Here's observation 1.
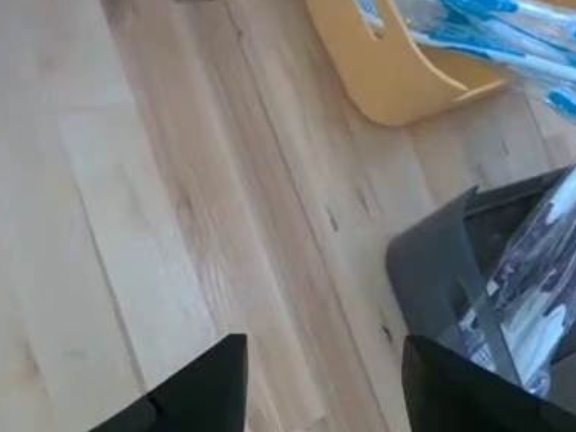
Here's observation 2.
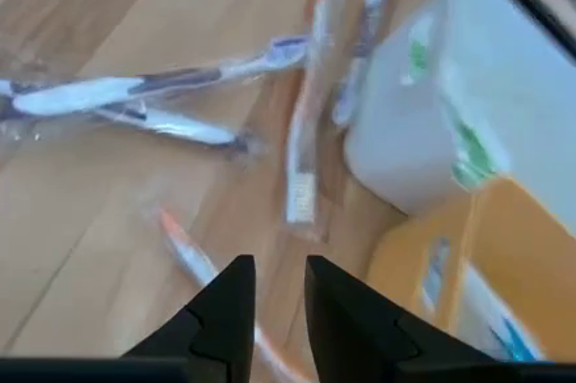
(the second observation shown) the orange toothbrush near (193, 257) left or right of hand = left
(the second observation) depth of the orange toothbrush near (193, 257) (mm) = 212
